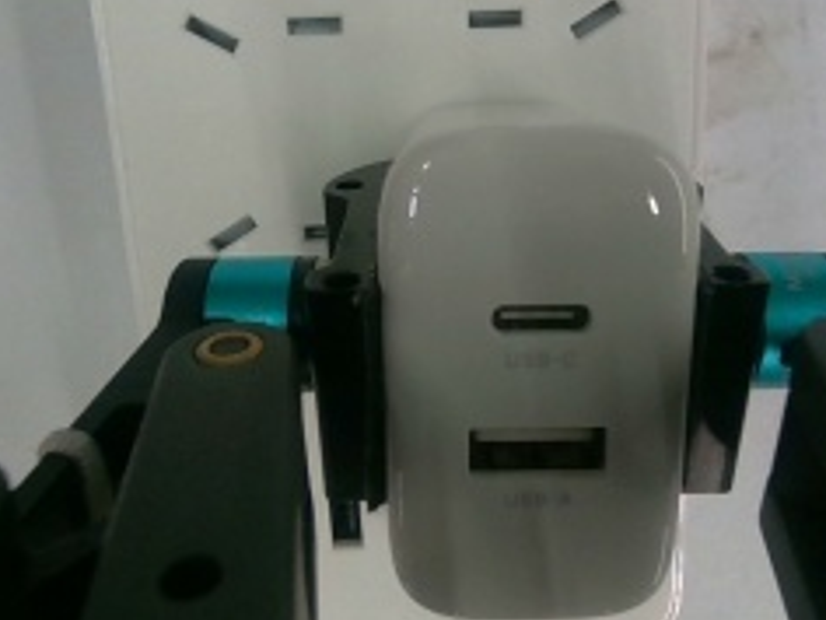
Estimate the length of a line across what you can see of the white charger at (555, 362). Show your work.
True size ≈ 3.3 cm
Edge pixels: (386, 362), (687, 362)
Size in the image = 687 - 386 = 301 px
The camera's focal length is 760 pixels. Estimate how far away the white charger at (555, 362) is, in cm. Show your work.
Depth = focal length × true size / size in the image = 760 × 3.3 / 301 = 8.3 cm
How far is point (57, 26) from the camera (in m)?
0.132
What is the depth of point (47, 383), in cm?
14.8
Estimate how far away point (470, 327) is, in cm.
8.2
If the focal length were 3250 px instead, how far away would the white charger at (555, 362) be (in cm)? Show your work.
Depth = focal length × true size / size in the image = 3250 × 3.3 / 301 = 35.6 cm
